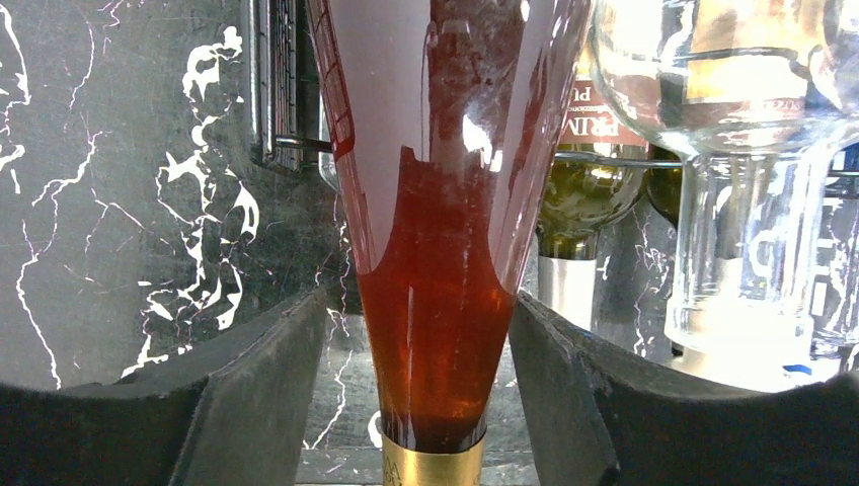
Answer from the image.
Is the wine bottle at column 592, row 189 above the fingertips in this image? yes
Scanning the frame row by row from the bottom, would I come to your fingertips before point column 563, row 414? no
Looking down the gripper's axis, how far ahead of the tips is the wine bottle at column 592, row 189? 7.0 cm
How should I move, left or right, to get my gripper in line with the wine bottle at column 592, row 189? right
